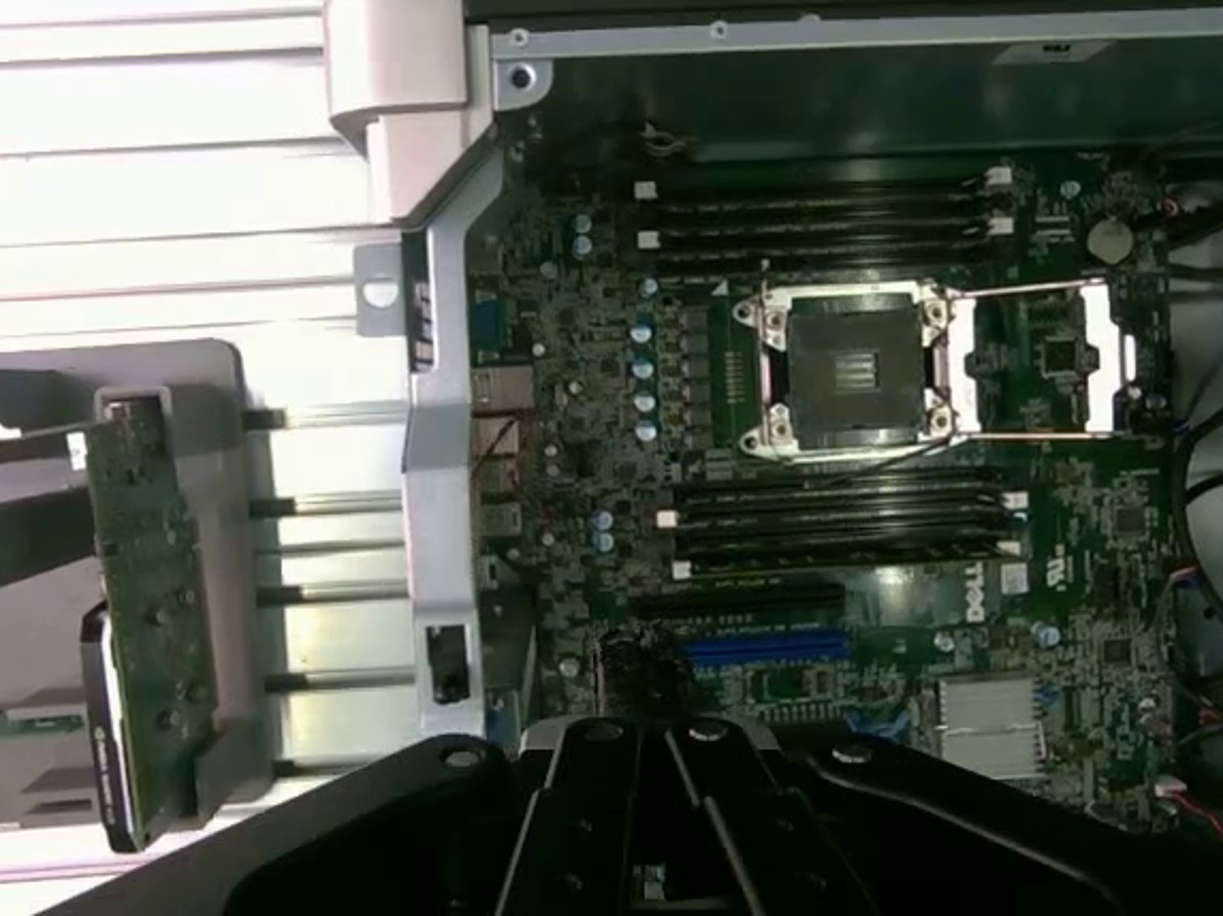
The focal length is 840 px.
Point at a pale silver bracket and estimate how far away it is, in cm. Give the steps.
Pixel: (408, 71)
Endpoints: (330, 111), (492, 101)
Span in pixels = √((492 - 330)² + (111 - 101)²) = 162 px
Physical span ≈ 4.1 cm
Depth = focal length · physical span / span in pixels = 840 · 4.1 / 162 = 21.3 cm
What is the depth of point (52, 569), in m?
0.332
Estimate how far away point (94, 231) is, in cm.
36.9
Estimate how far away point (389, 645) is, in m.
0.379
